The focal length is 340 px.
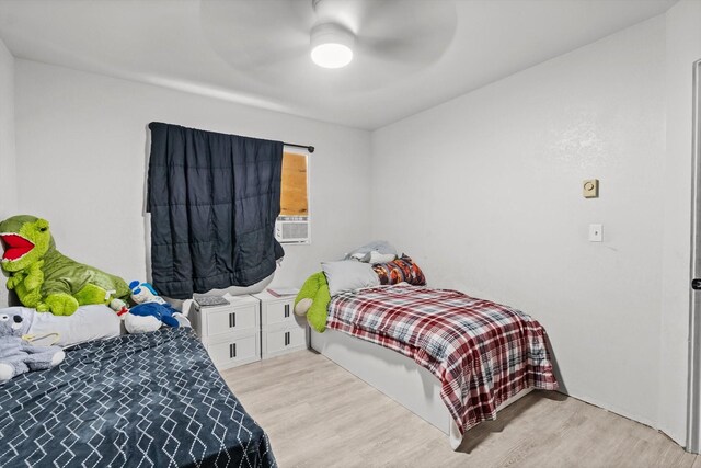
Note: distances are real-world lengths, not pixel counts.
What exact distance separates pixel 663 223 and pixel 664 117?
0.62 m

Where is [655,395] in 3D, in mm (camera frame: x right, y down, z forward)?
(1863, 983, 2086)

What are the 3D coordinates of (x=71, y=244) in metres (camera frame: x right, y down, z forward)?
(-2.16, 0.08, 2.65)

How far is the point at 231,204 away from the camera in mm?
3295

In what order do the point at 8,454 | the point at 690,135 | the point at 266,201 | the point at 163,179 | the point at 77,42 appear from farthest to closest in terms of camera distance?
the point at 266,201 → the point at 163,179 → the point at 77,42 → the point at 690,135 → the point at 8,454

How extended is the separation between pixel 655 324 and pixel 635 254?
0.43 meters

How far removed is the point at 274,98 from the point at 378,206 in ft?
5.92

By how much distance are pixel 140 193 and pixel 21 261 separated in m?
0.96

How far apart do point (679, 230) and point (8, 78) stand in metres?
4.35

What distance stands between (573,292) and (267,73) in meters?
2.81

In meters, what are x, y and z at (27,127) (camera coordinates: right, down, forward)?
(-2.35, -0.77, 2.49)

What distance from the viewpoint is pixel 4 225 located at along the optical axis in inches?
85.8

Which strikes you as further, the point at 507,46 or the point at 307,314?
the point at 307,314

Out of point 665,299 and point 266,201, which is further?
point 266,201

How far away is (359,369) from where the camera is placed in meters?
2.80

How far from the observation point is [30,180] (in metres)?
2.51

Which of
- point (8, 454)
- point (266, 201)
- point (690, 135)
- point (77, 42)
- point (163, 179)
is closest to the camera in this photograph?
point (8, 454)

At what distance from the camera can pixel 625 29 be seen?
217 cm

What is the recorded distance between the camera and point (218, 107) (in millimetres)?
3273

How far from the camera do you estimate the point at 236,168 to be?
10.8ft

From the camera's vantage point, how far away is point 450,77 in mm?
2809

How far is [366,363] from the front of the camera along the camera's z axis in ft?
8.95

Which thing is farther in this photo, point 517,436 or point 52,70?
point 52,70
